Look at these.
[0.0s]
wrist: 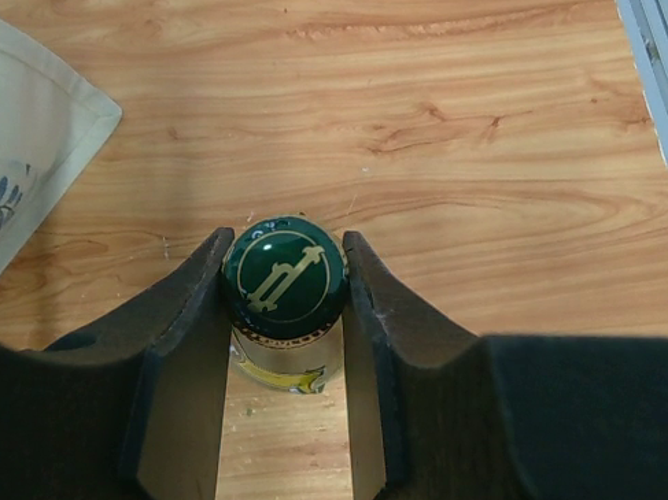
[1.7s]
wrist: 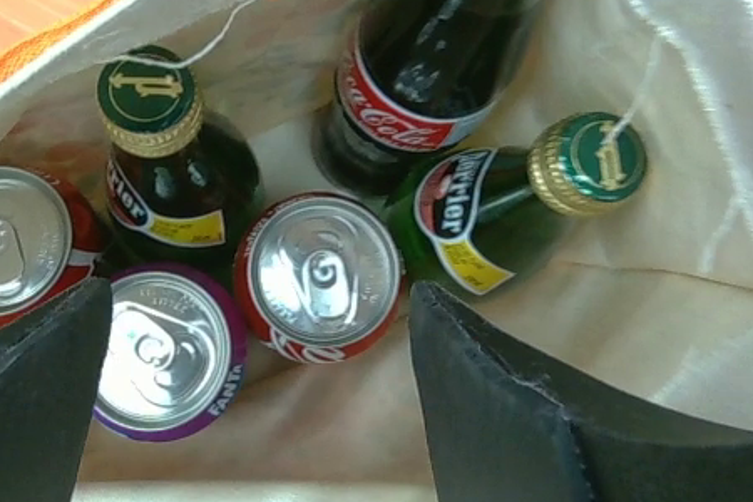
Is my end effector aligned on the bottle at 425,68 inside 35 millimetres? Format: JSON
{"value": false}
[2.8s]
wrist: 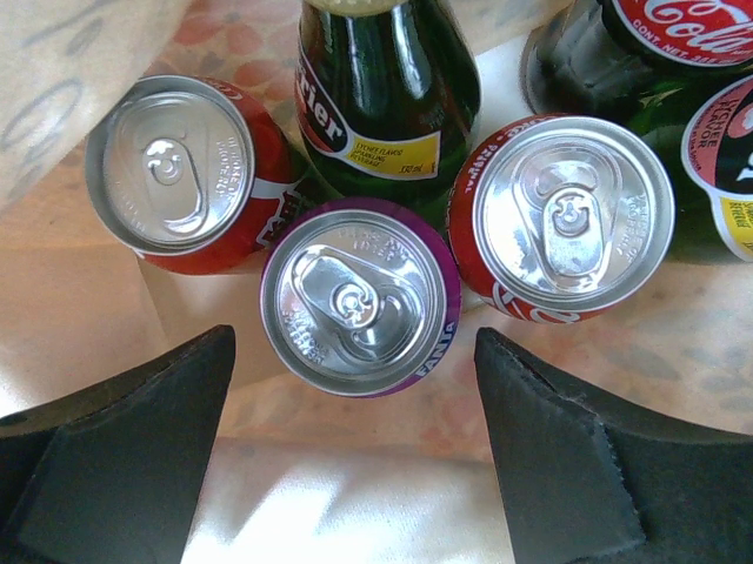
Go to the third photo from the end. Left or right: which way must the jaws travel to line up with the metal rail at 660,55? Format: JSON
{"value": "right"}
